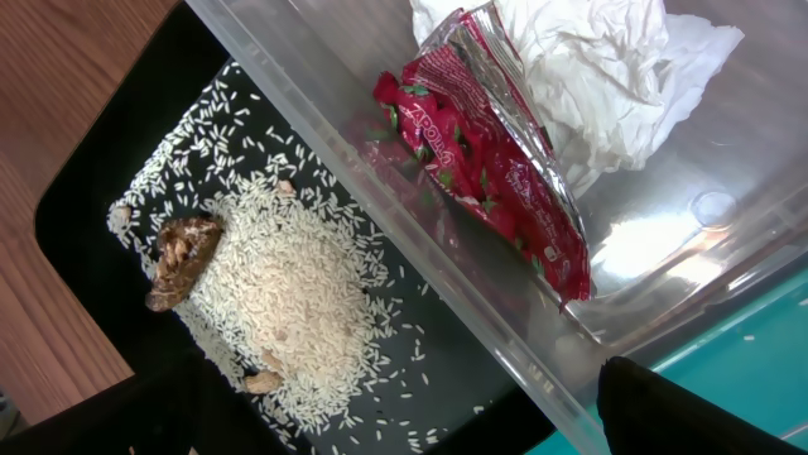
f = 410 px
Shift needed to aim at the white napkin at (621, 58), excluding any forward motion? 85 mm to the right, 62 mm up
Shift needed to aim at the black tray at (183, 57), excluding any forward motion? 121 mm to the left, 58 mm up
From the tips of the fingers, how far forward along the approach axis is the white napkin? 102 mm
how far till the fingertips are even with the black tray 171 mm
